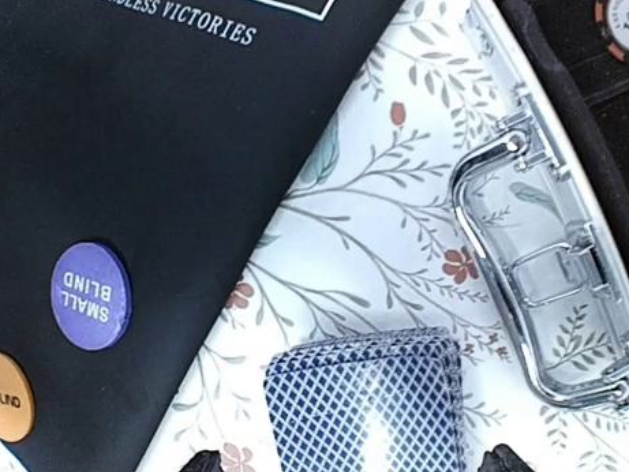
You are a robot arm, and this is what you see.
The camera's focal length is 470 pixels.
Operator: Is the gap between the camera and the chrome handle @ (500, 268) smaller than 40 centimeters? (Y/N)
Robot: Y
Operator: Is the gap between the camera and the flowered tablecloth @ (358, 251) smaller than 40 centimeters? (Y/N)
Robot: Y
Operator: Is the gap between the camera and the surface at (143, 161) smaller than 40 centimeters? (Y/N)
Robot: Y
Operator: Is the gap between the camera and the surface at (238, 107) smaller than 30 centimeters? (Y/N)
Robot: Y
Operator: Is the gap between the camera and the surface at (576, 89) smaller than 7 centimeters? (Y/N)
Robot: N
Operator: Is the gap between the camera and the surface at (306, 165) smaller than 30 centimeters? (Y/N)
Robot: Y
